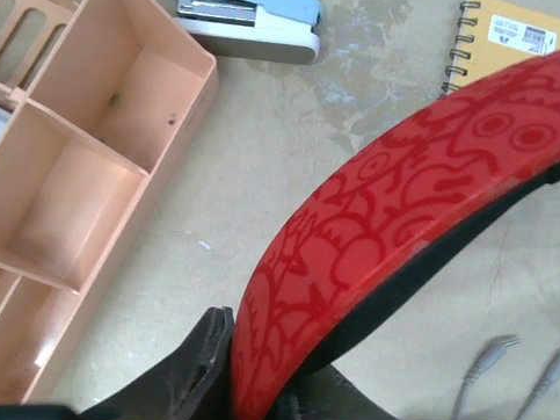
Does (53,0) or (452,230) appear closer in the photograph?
(452,230)

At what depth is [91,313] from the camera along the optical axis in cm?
31.3

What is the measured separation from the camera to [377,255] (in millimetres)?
71

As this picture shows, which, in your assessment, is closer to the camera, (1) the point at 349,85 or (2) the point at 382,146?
(2) the point at 382,146

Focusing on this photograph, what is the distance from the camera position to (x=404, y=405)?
0.324 meters

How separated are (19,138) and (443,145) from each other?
0.244 metres

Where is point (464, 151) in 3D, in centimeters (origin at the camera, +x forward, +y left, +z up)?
(7.3, -2.7, 0.9)

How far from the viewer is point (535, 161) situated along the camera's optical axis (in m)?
0.065

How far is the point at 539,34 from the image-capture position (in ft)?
1.178

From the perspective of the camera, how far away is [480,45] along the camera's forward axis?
35.3 cm

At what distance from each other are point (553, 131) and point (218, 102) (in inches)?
11.80

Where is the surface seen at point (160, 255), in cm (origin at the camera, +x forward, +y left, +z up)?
(33.0, 7.9, -3.1)

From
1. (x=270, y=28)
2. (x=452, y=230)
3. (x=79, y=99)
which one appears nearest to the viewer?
(x=452, y=230)

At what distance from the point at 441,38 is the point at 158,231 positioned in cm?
24.4

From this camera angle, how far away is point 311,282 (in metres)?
0.078

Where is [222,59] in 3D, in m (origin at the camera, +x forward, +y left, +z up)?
(0.353, 0.040, 0.104)

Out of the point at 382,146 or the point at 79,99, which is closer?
the point at 382,146

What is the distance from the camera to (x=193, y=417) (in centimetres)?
6.9

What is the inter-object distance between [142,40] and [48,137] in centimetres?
9.7

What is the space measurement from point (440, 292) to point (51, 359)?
0.812 feet

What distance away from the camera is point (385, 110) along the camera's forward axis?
35.4 cm

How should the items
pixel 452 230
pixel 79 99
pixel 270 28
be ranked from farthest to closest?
pixel 270 28, pixel 79 99, pixel 452 230

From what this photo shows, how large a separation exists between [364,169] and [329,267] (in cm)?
1.9
